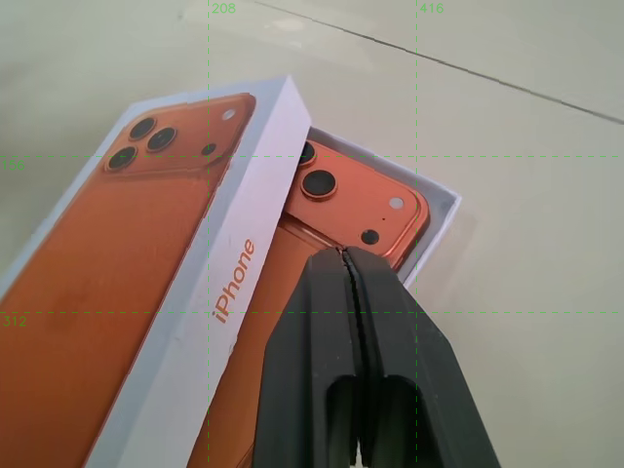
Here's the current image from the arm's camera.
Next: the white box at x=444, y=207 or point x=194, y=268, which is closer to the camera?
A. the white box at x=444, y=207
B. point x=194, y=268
B. point x=194, y=268
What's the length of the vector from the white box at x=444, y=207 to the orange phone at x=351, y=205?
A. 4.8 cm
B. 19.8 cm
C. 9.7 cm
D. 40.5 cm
A. 4.8 cm
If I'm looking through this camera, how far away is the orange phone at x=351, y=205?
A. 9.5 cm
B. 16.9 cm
B. 16.9 cm
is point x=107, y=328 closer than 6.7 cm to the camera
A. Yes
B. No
B. No
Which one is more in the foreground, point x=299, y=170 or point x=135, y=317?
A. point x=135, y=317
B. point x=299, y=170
A. point x=135, y=317
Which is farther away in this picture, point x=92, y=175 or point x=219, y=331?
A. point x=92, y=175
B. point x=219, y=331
A. point x=92, y=175
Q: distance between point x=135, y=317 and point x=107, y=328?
1.1 cm
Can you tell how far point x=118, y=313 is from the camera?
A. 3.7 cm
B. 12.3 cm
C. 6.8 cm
B. 12.3 cm
